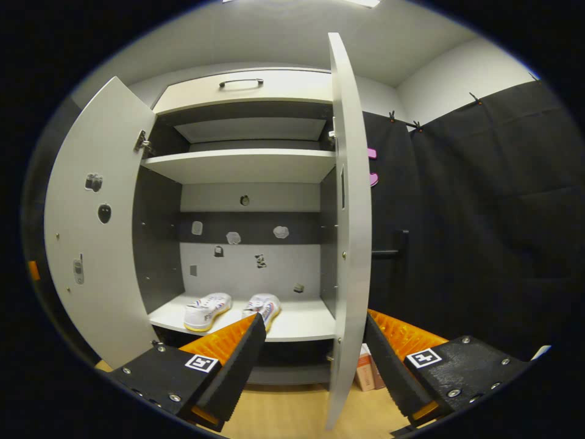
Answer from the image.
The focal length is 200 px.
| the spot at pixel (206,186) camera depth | 75.4 cm |
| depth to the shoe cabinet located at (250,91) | 44.7 cm |
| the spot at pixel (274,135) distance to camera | 72.1 cm |
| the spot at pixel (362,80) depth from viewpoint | 166.6 cm |
